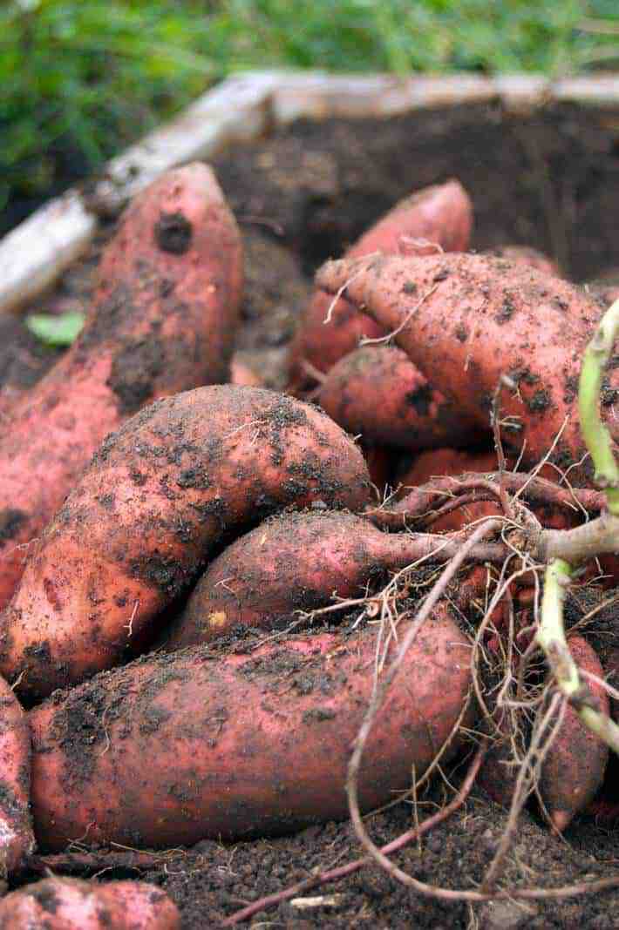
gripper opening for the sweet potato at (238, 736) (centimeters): 7.4
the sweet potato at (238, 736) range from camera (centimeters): 64.7
